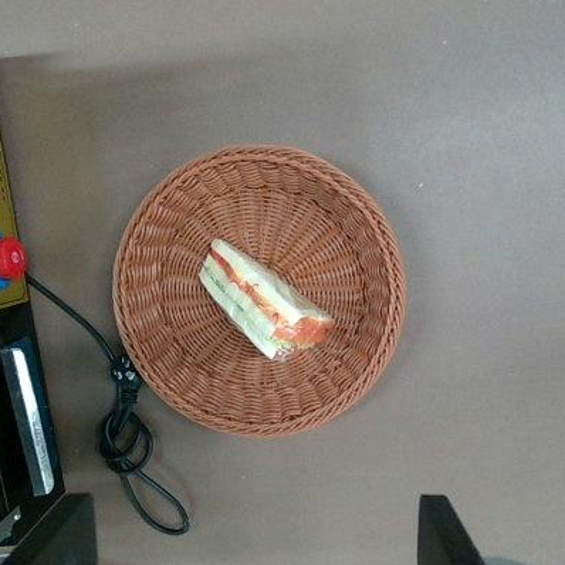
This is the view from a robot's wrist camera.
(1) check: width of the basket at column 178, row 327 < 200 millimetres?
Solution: no
